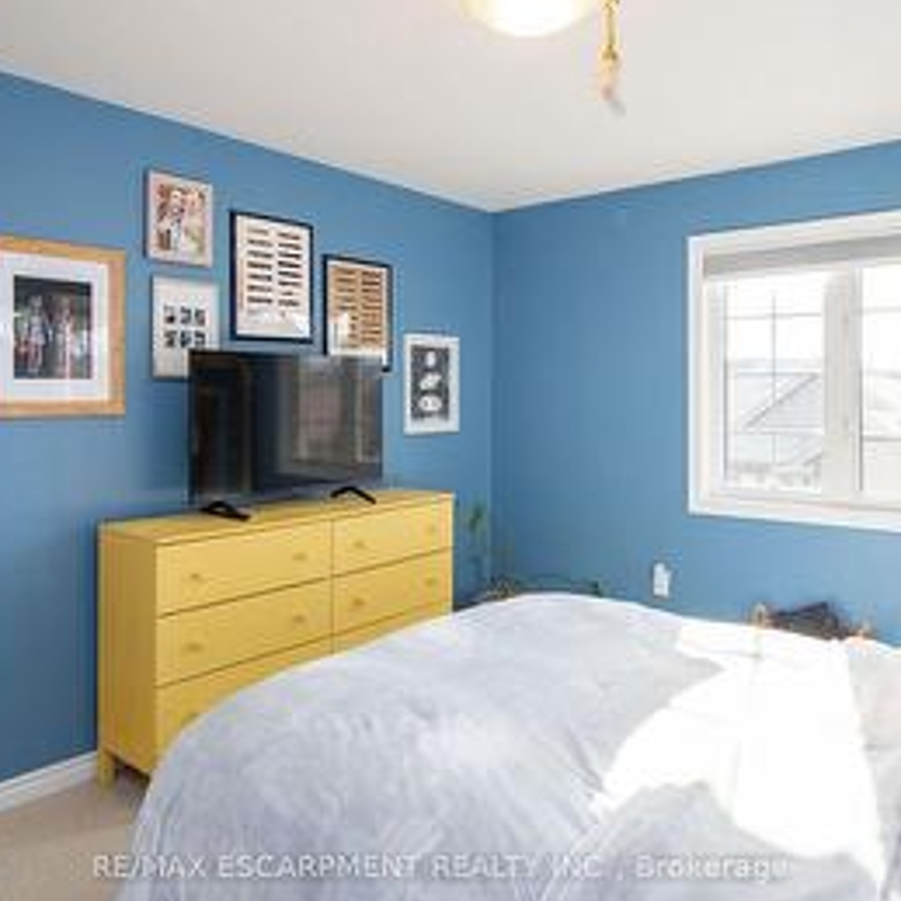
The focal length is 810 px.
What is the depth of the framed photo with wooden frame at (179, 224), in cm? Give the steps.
Opposite edges: (179, 174), (179, 265)
Physical size: about 34.7 cm
Apparent size = 265 - 174 = 91 px
Depth = focal length * physical size / apparent size = 810 * 34.7 / 91 = 308.9 cm
